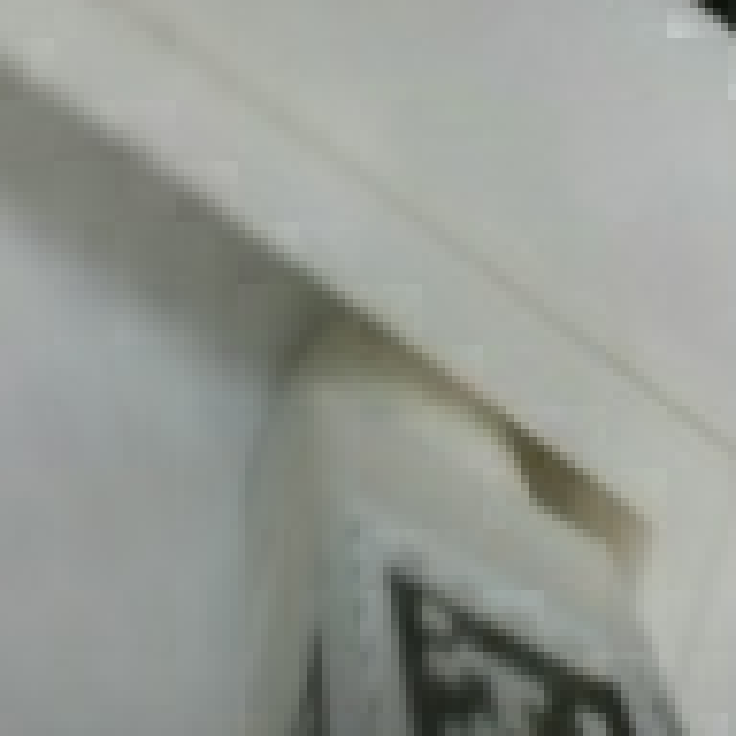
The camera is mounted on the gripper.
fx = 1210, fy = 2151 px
Input: Figure out whether the point at (379, 57) or the point at (164, 417) is nearer the camera. Use a full sentence.
Output: Of the point at (379, 57) and the point at (164, 417), the one nearer the lens is the point at (379, 57).
Input: What's the range from the camera to the point at (586, 502)? Use a full sentence.
Output: From the viewpoint of this photo, the point at (586, 502) is 12.2 centimeters away.
Input: What's the depth to the point at (356, 256)? Use a full sentence.
Output: The z-distance from the camera to the point at (356, 256) is 11.4 centimeters.
Input: What depth does the camera see the point at (210, 394) at? Use a full sentence.
Output: The point at (210, 394) appears at a camera distance of 14.3 centimeters.
Input: At what distance from the camera does the point at (686, 203) appear? Use a full sentence.
Output: The distance from the camera to the point at (686, 203) is 11.5 centimeters.
Input: how far away is the point at (210, 456) from the camera in this shot
Tell me briefly.
Output: The depth of the point at (210, 456) is 14.4 centimeters.
Input: Find the distance between the point at (379, 57) and the point at (686, 203). Reply in plain English.
Output: Straight-line distance, the point at (379, 57) to the point at (686, 203): 3.0 centimeters.
